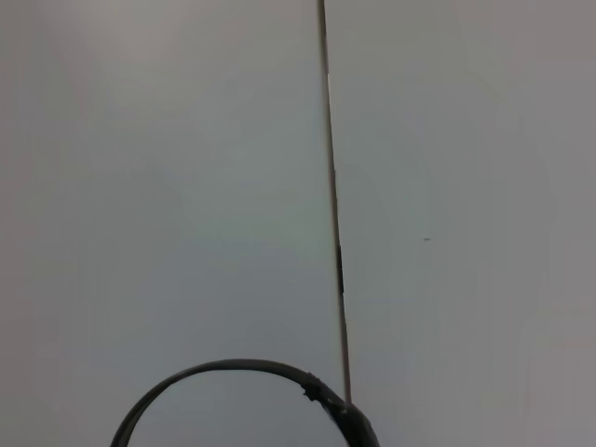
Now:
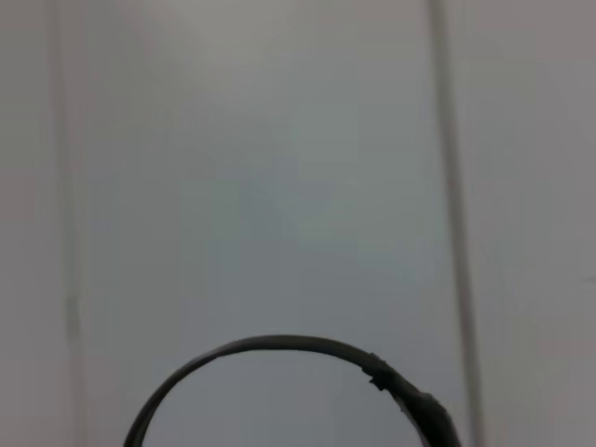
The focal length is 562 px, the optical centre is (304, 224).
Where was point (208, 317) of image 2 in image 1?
[118, 291]
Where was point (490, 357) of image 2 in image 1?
[364, 304]
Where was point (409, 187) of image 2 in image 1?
[301, 173]
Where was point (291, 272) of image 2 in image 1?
[199, 247]
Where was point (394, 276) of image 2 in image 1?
[289, 245]
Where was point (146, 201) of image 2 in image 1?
[56, 187]
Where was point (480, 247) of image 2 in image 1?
[357, 219]
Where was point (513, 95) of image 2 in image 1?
[379, 103]
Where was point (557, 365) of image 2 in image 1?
[413, 306]
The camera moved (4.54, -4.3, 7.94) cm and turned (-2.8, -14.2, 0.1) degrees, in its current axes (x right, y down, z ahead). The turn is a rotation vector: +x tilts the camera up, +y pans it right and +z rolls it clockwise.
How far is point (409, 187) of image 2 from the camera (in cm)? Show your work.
Same point in image 1: (301, 173)
Lens distortion: small
Without the rotation = (301, 173) rotated by (2.8, 14.2, -0.1) degrees = (443, 143)
Parallax in y = 143 - 187 = -44 px
Pixels from centre = 143 - 224 = -81 px
Depth = (focal length * move down - pixels from centre * move ahead) / parallax = (562 * (-4.3) - (-81) * 7.94) / (-44) = (-2416.6 - (-643.14)) / (-44) = -1773.46 / (-44) = 40.3 cm
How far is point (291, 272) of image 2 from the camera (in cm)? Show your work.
Same point in image 1: (199, 247)
Lens distortion: small
Without the rotation = (199, 247) rotated by (2.8, 14.2, -0.1) degrees = (340, 219)
Parallax in y = 219 - 272 = -53 px
Pixels from centre = 219 - 224 = -5 px
Depth = (focal length * move down - pixels from centre * move ahead) / parallax = (562 * (-4.3) - (-5) * 7.94) / (-53) = (-2416.6 - (-39.7)) / (-53) = -2376.9 / (-53) = 44.8 cm
